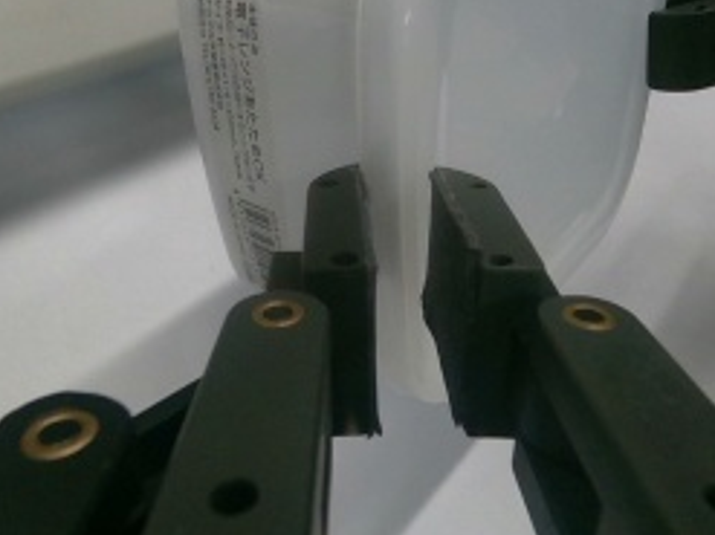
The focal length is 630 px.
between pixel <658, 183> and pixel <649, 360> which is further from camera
Pixel <658, 183>.
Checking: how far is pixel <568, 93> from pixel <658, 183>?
19.3cm.
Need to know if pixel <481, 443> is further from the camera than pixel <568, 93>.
Yes.
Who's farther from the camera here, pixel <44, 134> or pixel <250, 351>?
Pixel <44, 134>.
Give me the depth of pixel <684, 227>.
32.2cm.
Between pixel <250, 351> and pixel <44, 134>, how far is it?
19.2cm.
